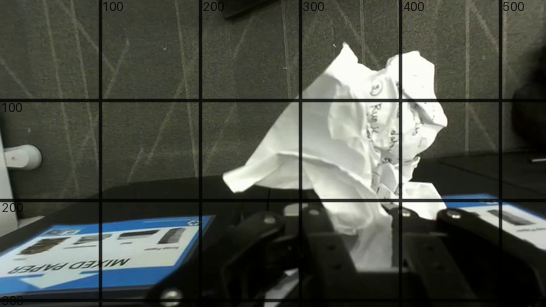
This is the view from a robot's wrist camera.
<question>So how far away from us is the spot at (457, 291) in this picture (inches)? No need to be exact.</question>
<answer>3 in</answer>
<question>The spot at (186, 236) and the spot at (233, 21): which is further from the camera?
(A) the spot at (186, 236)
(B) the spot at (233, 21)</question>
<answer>B</answer>
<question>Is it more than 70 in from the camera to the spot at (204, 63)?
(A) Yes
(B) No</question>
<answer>B</answer>
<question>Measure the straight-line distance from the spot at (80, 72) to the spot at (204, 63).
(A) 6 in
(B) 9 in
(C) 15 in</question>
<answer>C</answer>
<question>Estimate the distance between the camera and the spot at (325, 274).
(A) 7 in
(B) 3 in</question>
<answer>B</answer>
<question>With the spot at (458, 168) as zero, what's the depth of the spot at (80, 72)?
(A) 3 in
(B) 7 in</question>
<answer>B</answer>
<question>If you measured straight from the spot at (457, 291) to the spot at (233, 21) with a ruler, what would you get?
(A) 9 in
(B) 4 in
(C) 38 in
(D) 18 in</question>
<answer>C</answer>
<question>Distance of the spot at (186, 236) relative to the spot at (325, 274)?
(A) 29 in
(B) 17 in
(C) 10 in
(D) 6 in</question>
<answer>B</answer>
